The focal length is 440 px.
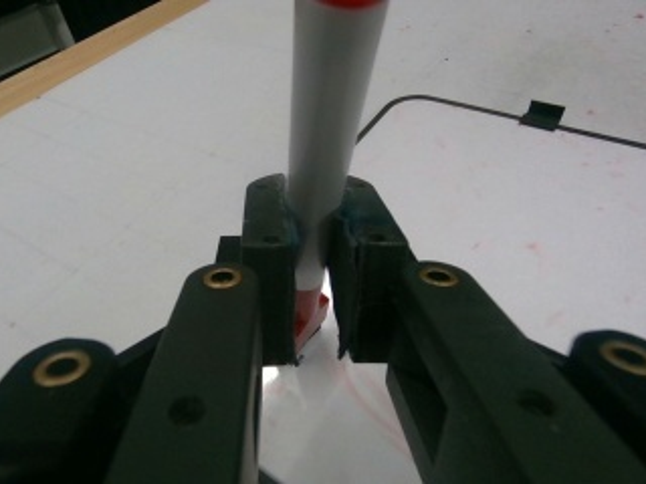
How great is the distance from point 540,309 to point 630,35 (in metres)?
0.247

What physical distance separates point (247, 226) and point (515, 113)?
0.202 metres

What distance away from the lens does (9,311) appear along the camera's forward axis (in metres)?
0.159

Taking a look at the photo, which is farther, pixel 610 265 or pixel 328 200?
pixel 610 265

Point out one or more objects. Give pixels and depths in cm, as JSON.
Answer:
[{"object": "red-capped marker", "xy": [330, 122], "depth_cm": 8.0}]

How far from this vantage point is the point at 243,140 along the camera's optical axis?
234 millimetres

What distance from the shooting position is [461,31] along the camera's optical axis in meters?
0.316

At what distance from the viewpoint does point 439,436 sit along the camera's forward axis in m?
0.071

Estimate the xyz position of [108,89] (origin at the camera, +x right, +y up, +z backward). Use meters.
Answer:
(-0.144, 0.102, -0.280)

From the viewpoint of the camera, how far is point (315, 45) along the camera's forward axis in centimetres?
7.0

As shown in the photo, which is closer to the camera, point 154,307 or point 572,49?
point 154,307

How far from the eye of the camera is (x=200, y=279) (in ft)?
0.248

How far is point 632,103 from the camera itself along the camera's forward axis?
9.58 inches

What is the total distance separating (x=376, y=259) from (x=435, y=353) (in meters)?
0.023

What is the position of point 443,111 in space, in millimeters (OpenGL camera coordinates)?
(63, 69, -238)

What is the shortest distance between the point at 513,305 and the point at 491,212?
1.80 inches

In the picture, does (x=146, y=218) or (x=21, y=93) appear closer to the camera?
(x=146, y=218)

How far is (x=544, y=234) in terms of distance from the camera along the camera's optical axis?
0.576 ft
